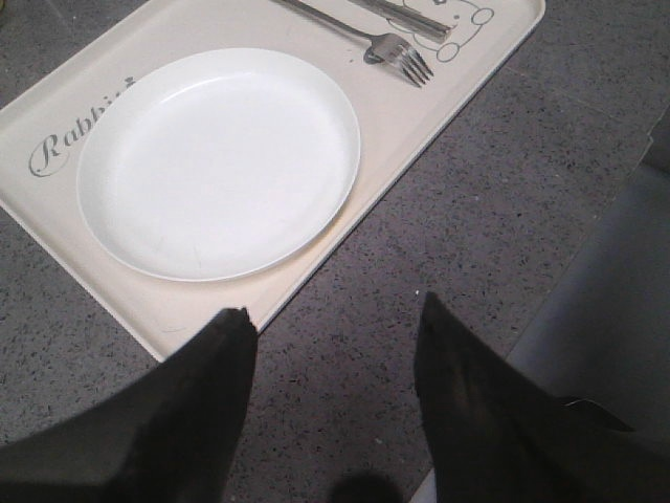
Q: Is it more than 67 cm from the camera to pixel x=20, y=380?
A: no
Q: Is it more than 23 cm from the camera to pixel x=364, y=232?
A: yes
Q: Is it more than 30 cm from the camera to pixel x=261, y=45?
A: yes
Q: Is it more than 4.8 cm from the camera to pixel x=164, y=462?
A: yes
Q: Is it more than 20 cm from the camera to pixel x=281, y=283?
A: yes
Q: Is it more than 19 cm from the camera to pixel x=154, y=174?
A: yes
